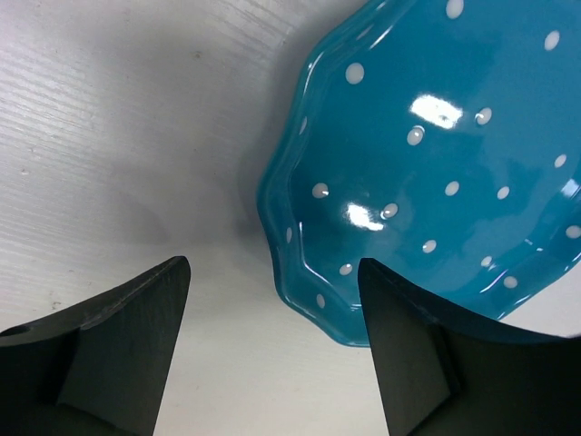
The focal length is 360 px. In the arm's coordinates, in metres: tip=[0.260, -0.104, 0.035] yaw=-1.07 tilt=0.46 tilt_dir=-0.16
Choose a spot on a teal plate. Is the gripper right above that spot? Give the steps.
Teal plate: at (427, 158)
Going straight down, the gripper lands at: (270, 258)
Error right in the picture ≈ 0.073 m
Error up in the picture ≈ 0.037 m
Picture right, in the arm's axes = (cos(yaw), sin(yaw)) = (cos(-1.07), sin(-1.07)) = (0.480, -0.877)
Picture up, in the arm's axes = (-sin(yaw), cos(yaw)) = (0.877, 0.480)
Move = error right * picture right + error up * picture up = 0.073 * (0.480, -0.877) + 0.037 * (0.877, 0.480) = (0.067, -0.046) m
Target = tip + move = (0.260, -0.104) + (0.067, -0.046) = (0.327, -0.150) m
Length of the move = sqrt(0.067^2 + (-0.046)^2) = 0.081 m
Lined up (within 0.02 m)? 0.081 >= 0.02, so no
